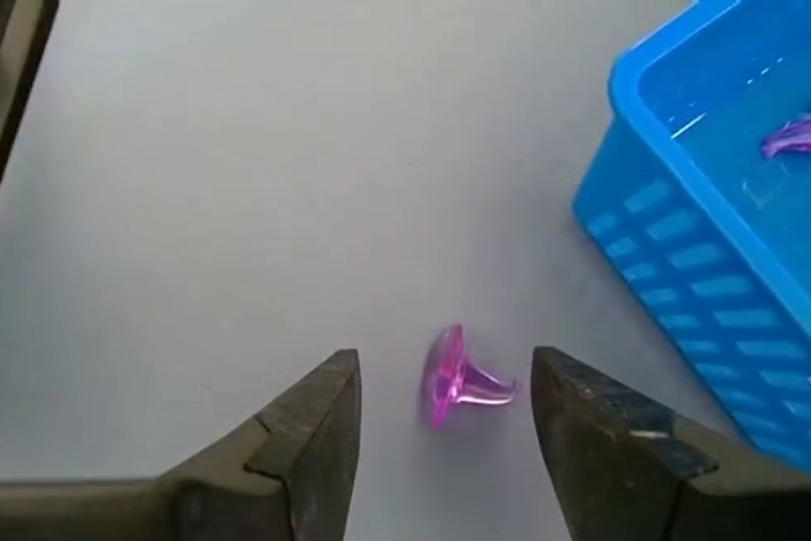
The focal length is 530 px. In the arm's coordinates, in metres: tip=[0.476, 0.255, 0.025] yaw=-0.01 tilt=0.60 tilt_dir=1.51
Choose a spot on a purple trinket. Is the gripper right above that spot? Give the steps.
Purple trinket: at (458, 378)
Spot straight below the gripper: (433, 386)
Gap right in the picture ≈ 0.006 m
Gap up in the picture ≈ 0.002 m
Picture right, in the arm's axes = (cos(yaw), sin(yaw)) = (cos(-0.01), sin(-0.01)) = (1.000, -0.010)
Picture up, in the arm's axes = (-sin(yaw), cos(yaw)) = (0.010, 1.000)
Move = gap right * picture right + gap up * picture up = 0.006 * (1.000, -0.010) + 0.002 * (0.010, 1.000) = (0.006, 0.002) m
Target = tip + move = (0.476, 0.255) + (0.006, 0.002) = (0.482, 0.257) m
Distance to move = sqrt(0.006^2 + 0.002^2) = 0.006 m
Lined up (within 0.02 m)? 0.006 < 0.02, so yes
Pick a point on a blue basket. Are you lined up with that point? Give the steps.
Blue basket: at (754, 245)
Spot straight below the gripper: (433, 386)
Gap right in the picture ≈ 0.043 m
Gap up in the picture ≈ 0.017 m
Picture right, in the arm's axes = (cos(yaw), sin(yaw)) = (cos(-0.01), sin(-0.01)) = (1.000, -0.010)
Picture up, in the arm's axes = (-sin(yaw), cos(yaw)) = (0.010, 1.000)
Move = gap right * picture right + gap up * picture up = 0.043 * (1.000, -0.010) + 0.017 * (0.010, 1.000) = (0.043, 0.017) m
Target = tip + move = (0.476, 0.255) + (0.043, 0.017) = (0.519, 0.272) m
Distance to move = sqrt(0.043^2 + 0.017^2) = 0.046 m
Lined up (within 0.02 m)? 0.046 >= 0.02, so no
